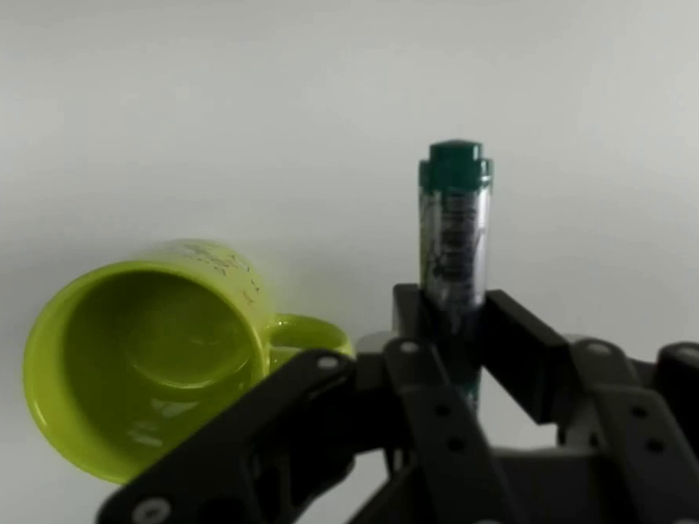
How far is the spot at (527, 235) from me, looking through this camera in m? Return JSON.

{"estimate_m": 0.316}

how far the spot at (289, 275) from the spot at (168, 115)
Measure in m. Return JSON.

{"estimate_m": 0.102}

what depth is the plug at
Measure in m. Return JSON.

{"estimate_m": null}

